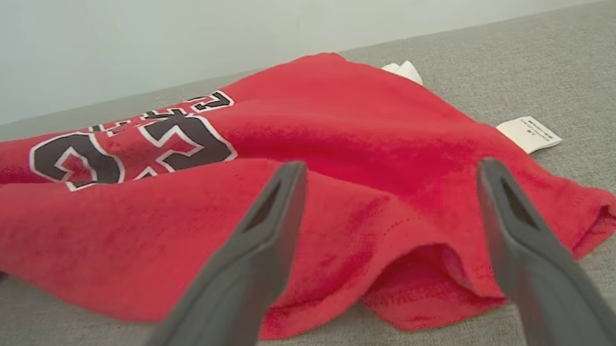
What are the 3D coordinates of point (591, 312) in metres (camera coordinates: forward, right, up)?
(0.061, 0.045, -0.023)

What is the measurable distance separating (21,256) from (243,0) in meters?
0.462

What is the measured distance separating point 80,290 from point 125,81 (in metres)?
0.531

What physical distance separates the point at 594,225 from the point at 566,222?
1.4cm

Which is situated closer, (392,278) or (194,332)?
(194,332)

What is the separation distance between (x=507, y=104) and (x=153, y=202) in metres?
0.218

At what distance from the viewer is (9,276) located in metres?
0.291

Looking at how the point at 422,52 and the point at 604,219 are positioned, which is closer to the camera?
the point at 604,219

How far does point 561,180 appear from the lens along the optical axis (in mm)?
189

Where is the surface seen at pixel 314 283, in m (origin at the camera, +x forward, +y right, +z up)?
(0.187, 0.003, -0.047)

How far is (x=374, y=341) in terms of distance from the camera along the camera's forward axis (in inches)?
7.01

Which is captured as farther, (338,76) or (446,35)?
(446,35)

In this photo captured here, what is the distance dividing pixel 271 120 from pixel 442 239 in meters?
0.123

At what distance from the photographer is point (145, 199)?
22.5cm

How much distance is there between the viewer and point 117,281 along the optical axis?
0.225 meters

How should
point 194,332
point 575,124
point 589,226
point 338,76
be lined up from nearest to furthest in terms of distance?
point 194,332 → point 589,226 → point 575,124 → point 338,76

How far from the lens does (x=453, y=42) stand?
38.4 centimetres

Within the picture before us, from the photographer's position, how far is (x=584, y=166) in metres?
0.203

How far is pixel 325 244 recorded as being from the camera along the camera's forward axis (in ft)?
0.610

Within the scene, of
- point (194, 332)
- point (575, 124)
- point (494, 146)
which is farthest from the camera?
point (575, 124)

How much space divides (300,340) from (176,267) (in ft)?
0.226

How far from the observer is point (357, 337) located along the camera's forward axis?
0.595ft

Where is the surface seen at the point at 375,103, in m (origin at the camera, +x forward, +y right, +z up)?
(0.270, 0.043, 0.045)
